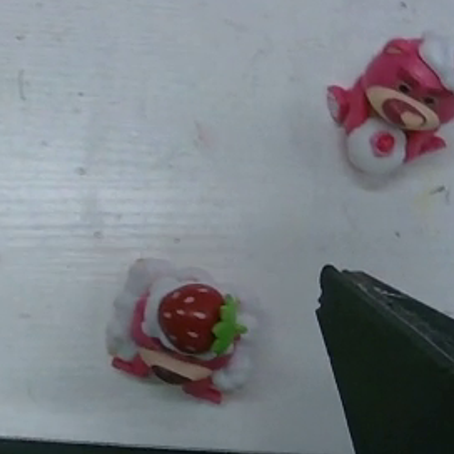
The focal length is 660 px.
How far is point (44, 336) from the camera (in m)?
0.258
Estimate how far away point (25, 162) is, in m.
0.276
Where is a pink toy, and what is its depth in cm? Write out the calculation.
Location: (419, 84)
Edges: (379, 55), (436, 129)
Apparent span = √((436 - 379)² + (129 - 55)²) = 93 px
Real span ≈ 3.3 cm
Distance from the camera = focal length · real span / apparent span = 660 · 3.3 / 93 = 23.4 cm
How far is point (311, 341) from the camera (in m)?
0.254
